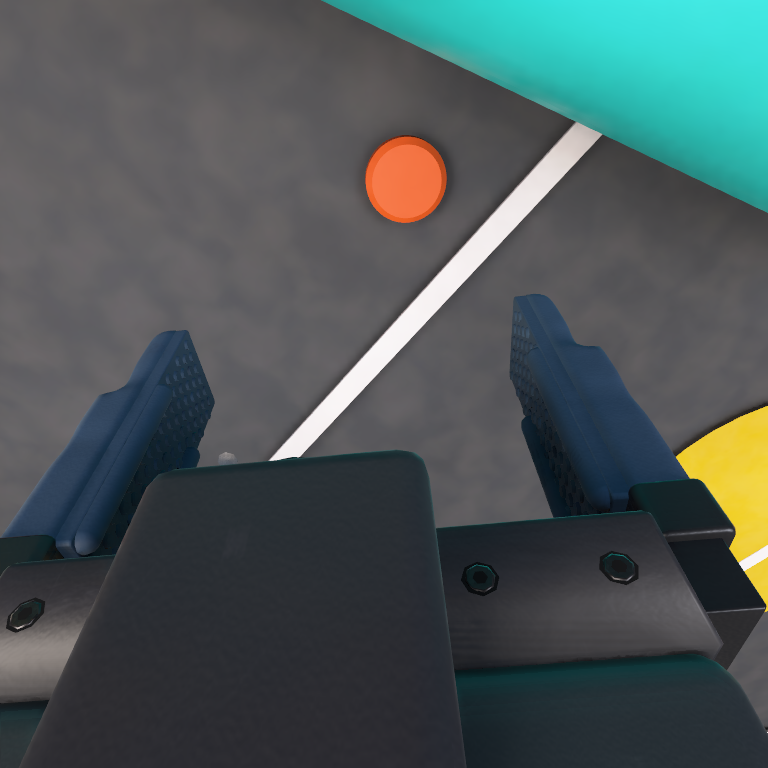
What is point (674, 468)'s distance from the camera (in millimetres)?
90

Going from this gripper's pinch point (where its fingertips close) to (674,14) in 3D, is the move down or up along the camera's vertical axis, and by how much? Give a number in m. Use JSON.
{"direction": "up", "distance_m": 0.142}

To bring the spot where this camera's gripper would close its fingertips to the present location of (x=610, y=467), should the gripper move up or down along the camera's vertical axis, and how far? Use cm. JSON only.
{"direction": "down", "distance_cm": 2.5}

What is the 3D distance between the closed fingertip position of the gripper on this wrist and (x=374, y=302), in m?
0.363

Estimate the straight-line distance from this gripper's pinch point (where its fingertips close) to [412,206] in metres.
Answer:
0.327

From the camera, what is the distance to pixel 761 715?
1.032m

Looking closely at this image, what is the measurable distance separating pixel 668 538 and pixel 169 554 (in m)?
0.071

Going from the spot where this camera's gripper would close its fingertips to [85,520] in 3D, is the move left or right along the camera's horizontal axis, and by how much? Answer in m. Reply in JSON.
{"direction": "left", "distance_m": 0.047}

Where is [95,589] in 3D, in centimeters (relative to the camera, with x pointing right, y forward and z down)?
(-4.0, 7.1, 2.8)

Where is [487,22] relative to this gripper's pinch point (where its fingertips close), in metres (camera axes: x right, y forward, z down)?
(0.056, 0.077, -0.156)

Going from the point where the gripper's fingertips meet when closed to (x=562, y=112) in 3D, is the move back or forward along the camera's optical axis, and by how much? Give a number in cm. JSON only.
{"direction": "forward", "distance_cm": 14.1}

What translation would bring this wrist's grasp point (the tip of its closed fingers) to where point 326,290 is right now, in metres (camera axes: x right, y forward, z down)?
(-0.047, 0.346, -0.082)

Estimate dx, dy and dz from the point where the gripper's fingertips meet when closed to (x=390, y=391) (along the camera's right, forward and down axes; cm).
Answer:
(1.6, 41.2, 1.8)

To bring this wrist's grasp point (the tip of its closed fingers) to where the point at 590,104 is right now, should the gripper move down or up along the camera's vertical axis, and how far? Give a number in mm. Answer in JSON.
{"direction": "up", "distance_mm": 139}

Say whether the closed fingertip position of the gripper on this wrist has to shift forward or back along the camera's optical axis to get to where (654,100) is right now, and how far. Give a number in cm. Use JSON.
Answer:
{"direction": "forward", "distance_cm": 9.6}

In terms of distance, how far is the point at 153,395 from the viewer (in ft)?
0.413

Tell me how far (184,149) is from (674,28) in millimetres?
364

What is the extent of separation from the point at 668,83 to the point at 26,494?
72.8cm

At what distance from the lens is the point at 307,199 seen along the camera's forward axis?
1.502 feet

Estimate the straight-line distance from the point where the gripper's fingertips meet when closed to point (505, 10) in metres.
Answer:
0.180
